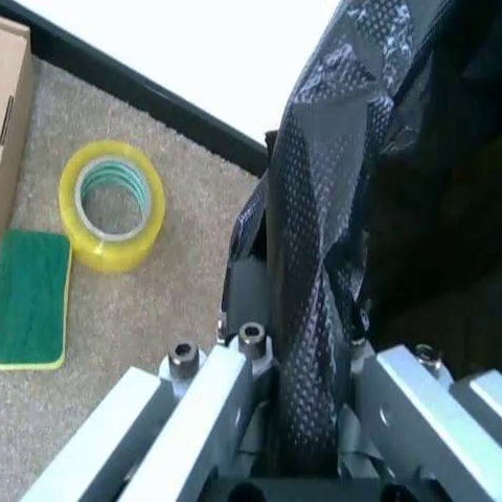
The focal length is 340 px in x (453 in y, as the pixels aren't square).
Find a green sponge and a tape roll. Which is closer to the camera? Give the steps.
Green sponge: pixel (26, 334), depth ~ 34.9 cm
Tape roll: pixel (98, 162), depth ~ 41.6 cm
Depths: 34.9 < 41.6
Closer: green sponge
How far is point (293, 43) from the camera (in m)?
0.391
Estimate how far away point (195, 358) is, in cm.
9.1
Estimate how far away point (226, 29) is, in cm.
39.5
